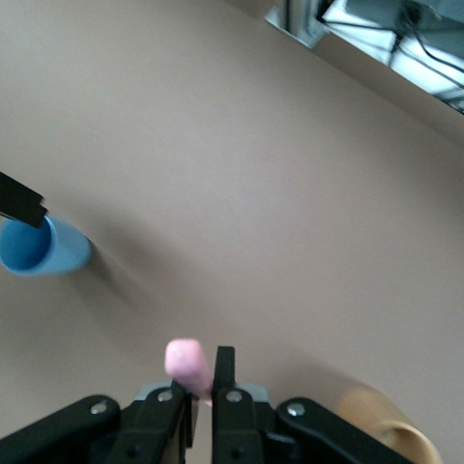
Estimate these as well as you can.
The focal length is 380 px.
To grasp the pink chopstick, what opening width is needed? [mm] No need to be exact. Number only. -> 15
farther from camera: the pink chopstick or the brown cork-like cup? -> brown cork-like cup
